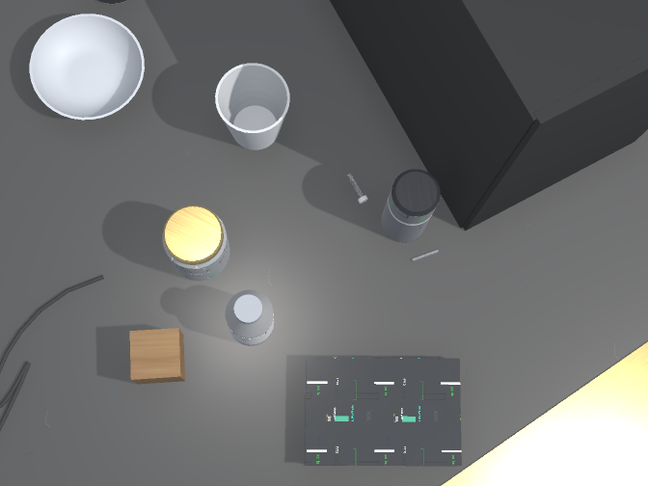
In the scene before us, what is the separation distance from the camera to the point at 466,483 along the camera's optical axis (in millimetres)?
1898

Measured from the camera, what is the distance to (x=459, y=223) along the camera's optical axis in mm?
1255

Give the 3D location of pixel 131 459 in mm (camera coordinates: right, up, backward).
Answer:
(-215, -242, -1191)

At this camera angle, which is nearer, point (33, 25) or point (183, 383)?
point (183, 383)

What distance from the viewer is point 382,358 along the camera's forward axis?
119.6cm

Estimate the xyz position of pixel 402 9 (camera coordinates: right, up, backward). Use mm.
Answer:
(80, 237, -1068)

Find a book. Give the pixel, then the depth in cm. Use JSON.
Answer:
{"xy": [383, 412], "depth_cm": 118.1}

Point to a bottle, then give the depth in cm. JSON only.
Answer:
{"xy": [250, 317], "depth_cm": 112.0}

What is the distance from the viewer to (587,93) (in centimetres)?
89.0

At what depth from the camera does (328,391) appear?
1.185 m

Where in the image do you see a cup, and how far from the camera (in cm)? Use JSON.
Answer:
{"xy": [253, 104], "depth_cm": 128.1}

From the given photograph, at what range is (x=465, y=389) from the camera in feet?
4.005

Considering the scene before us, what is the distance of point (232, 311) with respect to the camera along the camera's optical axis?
113.9 cm

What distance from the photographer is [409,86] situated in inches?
46.33

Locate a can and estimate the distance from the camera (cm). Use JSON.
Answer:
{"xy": [410, 204], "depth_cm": 112.8}

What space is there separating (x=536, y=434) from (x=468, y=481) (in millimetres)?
153

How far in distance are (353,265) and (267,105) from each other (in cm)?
21.9

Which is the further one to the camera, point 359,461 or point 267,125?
point 267,125

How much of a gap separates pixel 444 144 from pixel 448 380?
266 mm

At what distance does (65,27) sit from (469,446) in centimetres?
68.6

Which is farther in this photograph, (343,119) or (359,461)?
(343,119)
